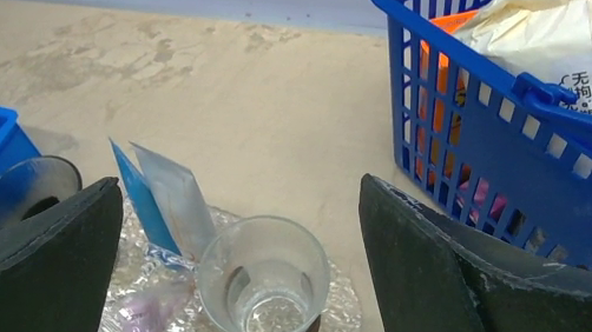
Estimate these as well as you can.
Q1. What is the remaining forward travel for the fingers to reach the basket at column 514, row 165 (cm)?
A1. Estimated 8.6 centimetres.

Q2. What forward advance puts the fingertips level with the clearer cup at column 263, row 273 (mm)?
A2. 61 millimetres more.

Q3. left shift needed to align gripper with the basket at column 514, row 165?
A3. no

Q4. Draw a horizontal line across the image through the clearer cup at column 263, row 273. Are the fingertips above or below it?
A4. In the image, the fingertips are above the clearer cup at column 263, row 273.

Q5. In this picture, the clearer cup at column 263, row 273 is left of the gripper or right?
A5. I'd say right.

